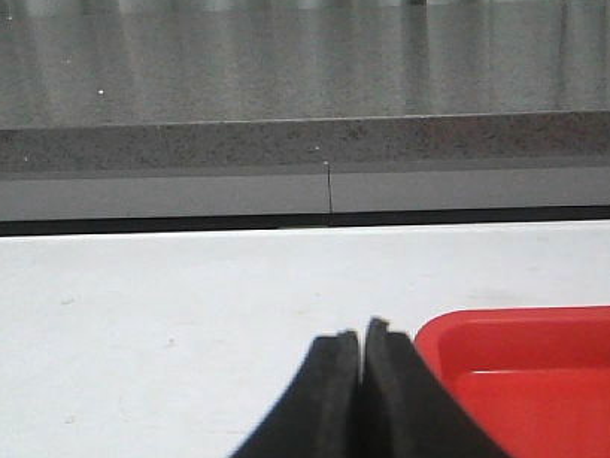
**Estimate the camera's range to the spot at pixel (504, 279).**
532 mm

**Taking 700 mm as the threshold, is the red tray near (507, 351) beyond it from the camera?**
No

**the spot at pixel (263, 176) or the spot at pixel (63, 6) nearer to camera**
The spot at pixel (263, 176)

